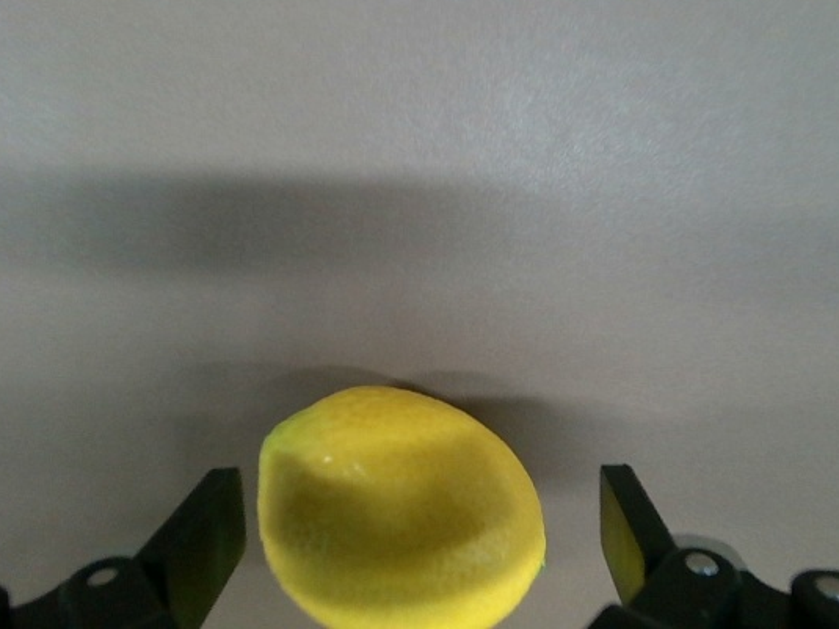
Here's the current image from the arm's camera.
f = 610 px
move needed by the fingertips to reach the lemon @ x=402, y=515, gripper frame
Left by 0.5 cm / down by 0.5 cm / back by 1.1 cm.
